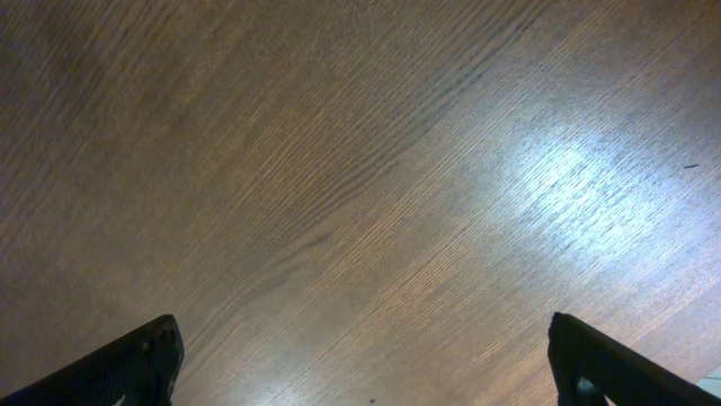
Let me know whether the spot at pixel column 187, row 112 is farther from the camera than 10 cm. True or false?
true

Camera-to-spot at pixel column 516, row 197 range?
Its depth is about 27.9 cm.

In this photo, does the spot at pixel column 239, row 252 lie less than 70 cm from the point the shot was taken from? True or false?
true

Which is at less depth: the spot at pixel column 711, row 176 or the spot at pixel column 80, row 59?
The spot at pixel column 80, row 59, it seems.

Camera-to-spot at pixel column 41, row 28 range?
It's 22.4 cm away.

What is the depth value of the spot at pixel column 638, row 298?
Somewhere near 31.6 cm.

